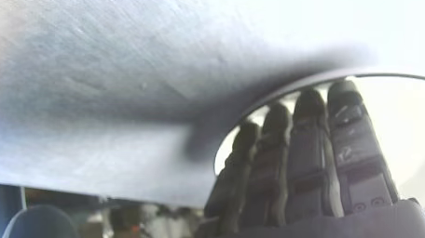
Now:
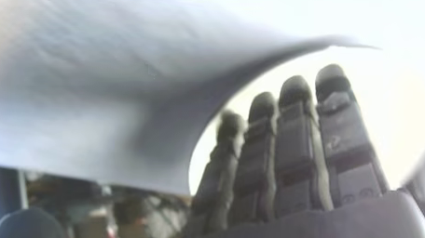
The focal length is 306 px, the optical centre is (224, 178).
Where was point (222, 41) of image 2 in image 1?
[247, 64]
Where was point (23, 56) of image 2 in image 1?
[49, 82]
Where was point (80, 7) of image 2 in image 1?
[111, 36]
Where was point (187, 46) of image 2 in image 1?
[213, 69]
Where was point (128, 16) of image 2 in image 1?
[158, 43]
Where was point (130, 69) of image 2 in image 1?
[153, 92]
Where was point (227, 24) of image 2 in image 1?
[255, 49]
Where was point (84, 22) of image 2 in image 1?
[113, 50]
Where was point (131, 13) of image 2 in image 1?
[162, 40]
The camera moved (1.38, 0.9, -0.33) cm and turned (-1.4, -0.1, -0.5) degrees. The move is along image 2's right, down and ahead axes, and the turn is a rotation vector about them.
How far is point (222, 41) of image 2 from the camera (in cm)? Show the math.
Match in image 1: (247, 64)
Lens distortion: small
With the camera's turn undone = (247, 64) rotated by (1.4, 0.1, 0.5) degrees = (249, 56)
Shift in x = 249 - 222 = 27 px
Pixels from centre = 249 - 224 = 25 px
Depth = (focal length * move right - pixels from centre * move ahead) / shift = (306 * 1.38 - 25 * (-0.33)) / 27 = (422.28 - (-8.25)) / 27 = 430.53 / 27 = 15.9 cm
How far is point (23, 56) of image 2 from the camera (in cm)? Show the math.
Match in image 1: (49, 82)
Lens distortion: small
With the camera's turn undone = (49, 82) rotated by (1.4, 0.1, 0.5) degrees = (49, 72)
Shift in x = 49 - 23 = 26 px
Pixels from centre = 49 - 224 = -175 px
Depth = (focal length * move right - pixels from centre * move ahead) / shift = (306 * 1.38 - (-175) * (-0.33)) / 26 = (422.28 - 57.75) / 26 = 364.53 / 26 = 14.0 cm
